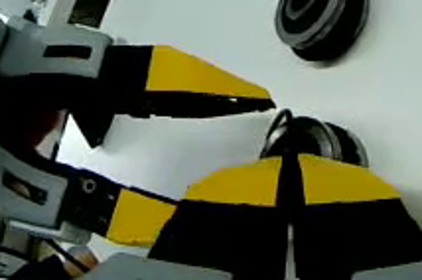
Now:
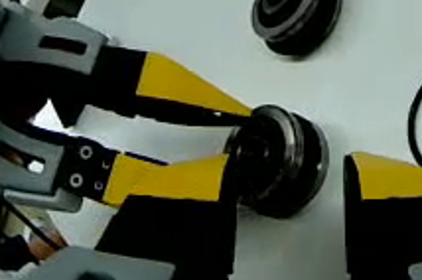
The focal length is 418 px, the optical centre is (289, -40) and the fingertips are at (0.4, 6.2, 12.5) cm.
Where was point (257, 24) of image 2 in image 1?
[281, 31]
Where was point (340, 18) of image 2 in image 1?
[368, 19]
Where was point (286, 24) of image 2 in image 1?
[313, 29]
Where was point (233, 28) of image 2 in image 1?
[258, 35]
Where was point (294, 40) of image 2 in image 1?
[323, 45]
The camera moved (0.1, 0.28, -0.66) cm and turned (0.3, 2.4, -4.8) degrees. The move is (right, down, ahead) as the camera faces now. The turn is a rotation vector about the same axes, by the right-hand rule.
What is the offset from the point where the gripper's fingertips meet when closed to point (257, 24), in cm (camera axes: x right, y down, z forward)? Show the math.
Match in image 1: (281, 31)
Lens distortion: small
Corrected for the turn = (281, 31) rotated by (-0.3, -2.4, 4.8) degrees = (257, 32)
Shift in y = 32 − 24 = 8 px, too small to triangulate
Depth ≈ 19.3 cm
Right of the camera = (x − centre x) × depth / focal length = (257 − 289) × 19.3 / 418 = -1.5 cm
Down from the camera = (y − centre y) × depth / focal length = (24 − (-40)) × 19.3 / 418 = 3.0 cm
From the fingertips = (right, down, depth) − fingertips = (-1.5, 3.0, 19.3) − (0.4, 6.2, 12.5) = (-1.9, -3.2, 6.8) cm
Between the fingers? no
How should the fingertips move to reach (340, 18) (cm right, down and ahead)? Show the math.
Match in image 1: (368, 19)
Lens distortion: small
Corrected for the turn = (368, 19) rotated by (-0.3, -2.4, 4.8) degrees = (345, 26)
Shift in y = 26 − 18 = 8 px, too small to triangulate
Depth ≈ 18.3 cm
Right of the camera = (x − centre x) × depth / focal length = (340 − 289) × 18.3 / 418 = 2.2 cm
Down from the camera = (y − centre y) × depth / focal length = (18 − (-40)) × 18.3 / 418 = 2.5 cm
From the fingertips = (right, down, depth) − fingertips = (2.2, 2.5, 18.3) − (0.4, 6.2, 12.5) = (1.8, -3.7, 5.8) cm
Between the fingers? no
